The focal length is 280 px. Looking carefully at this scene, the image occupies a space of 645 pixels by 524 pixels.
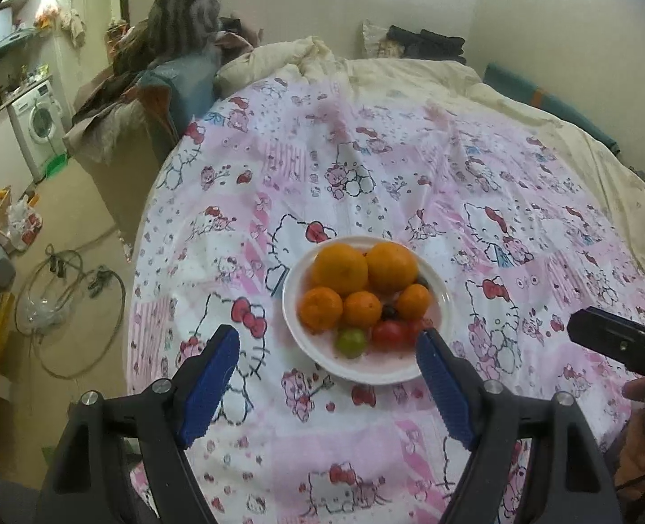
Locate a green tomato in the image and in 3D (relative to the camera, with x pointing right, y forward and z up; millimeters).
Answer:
(351,341), at (29, 270, -79)

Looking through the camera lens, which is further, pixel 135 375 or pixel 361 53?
pixel 361 53

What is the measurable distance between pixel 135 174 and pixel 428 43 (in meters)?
1.54

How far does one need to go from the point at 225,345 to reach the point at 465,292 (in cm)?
31.9

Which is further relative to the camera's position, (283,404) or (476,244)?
(476,244)

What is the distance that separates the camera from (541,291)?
333 millimetres

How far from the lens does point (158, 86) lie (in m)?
0.31

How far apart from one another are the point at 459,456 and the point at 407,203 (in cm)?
37.0

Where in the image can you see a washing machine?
(38, 121)

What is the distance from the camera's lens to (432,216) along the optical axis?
0.42m

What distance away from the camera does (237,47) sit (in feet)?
2.17

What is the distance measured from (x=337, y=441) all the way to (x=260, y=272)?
0.20 m

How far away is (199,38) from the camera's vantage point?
1.348 ft

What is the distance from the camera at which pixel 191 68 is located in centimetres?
39.3

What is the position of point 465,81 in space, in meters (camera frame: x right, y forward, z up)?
(0.676, 0.980, 0.854)

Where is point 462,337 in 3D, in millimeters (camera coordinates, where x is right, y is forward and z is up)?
(164, 287, -89)

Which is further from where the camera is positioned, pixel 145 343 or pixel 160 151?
pixel 160 151

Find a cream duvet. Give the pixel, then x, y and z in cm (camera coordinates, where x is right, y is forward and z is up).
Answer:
(414,77), at (42.2, 101.1, 84.7)

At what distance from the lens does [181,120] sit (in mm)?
389

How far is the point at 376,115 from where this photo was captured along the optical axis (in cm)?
65.4

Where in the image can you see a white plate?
[441, 323]
